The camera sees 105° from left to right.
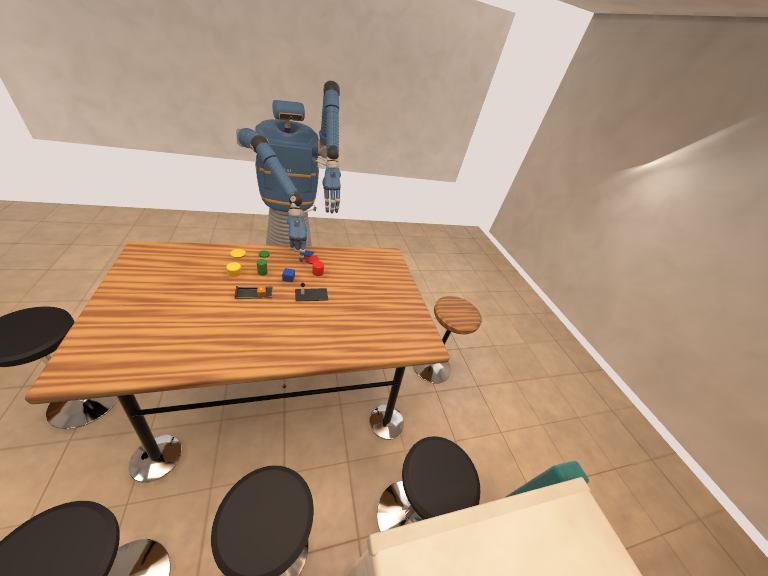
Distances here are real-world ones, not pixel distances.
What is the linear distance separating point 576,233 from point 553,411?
2060mm

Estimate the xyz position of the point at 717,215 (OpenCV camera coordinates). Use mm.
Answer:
(2584, -562, 2305)

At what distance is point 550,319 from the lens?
3.50 metres

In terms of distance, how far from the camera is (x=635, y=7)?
2.61 meters

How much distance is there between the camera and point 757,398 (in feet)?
6.96

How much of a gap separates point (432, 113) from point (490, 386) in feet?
16.05

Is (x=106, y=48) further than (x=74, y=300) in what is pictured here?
Yes

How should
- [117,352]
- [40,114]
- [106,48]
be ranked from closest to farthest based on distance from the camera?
[117,352] → [106,48] → [40,114]

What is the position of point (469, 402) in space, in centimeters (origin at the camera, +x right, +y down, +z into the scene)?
(70.7, 94.7, 245.9)

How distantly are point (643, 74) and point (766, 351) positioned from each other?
2541 mm

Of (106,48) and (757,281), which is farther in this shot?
(106,48)

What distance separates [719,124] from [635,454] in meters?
2.66

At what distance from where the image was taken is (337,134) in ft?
6.28

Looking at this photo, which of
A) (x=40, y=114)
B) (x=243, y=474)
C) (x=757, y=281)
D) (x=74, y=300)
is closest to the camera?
(x=243, y=474)

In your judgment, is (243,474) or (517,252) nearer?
(243,474)

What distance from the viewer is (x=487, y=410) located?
2436 millimetres

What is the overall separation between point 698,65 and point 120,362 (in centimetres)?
433.4

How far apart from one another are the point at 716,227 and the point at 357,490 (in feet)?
10.76

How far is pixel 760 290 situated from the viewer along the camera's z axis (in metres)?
2.10

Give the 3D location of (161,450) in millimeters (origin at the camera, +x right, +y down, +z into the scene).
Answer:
(-1328, 970, 1775)

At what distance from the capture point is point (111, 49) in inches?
154.66

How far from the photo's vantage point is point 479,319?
2195mm

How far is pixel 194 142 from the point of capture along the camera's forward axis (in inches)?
190.57
